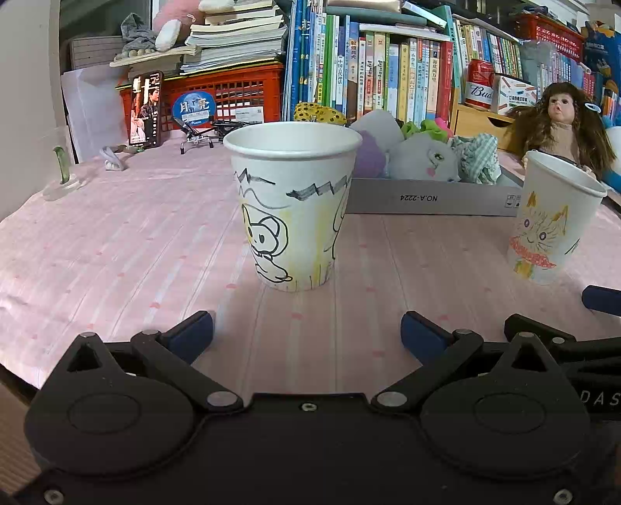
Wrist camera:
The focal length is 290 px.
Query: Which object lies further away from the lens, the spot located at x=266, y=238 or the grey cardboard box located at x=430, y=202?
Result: grey cardboard box
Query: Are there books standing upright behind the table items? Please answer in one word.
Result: Yes
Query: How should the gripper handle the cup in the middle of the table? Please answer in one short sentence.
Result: Grip its sides gently so that the thin wall is not crushed.
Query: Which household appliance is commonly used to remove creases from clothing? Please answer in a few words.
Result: A clothes iron
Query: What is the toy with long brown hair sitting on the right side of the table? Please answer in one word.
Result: Doll
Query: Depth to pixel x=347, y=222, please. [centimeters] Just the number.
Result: 24.7
